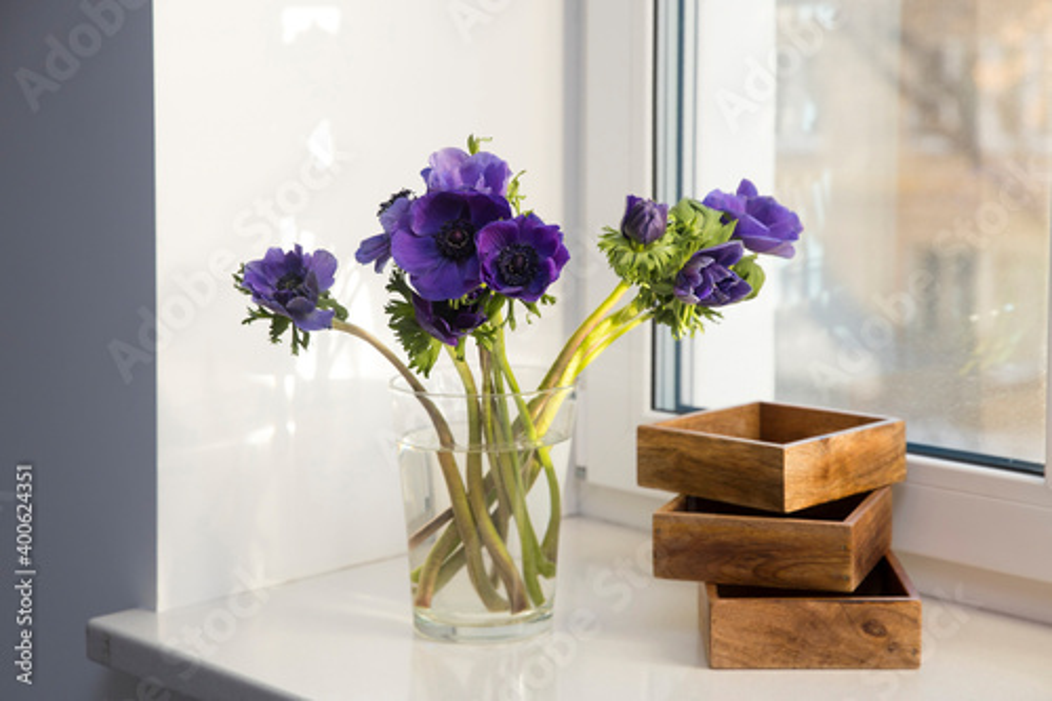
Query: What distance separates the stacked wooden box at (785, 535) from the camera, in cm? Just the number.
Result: 118.9
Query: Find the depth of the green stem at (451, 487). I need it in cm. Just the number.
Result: 120.8
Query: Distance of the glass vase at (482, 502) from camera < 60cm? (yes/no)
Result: No.
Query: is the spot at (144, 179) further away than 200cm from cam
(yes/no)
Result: No.
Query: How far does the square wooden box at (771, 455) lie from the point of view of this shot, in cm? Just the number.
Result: 120.4
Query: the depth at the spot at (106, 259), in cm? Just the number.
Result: 129.7
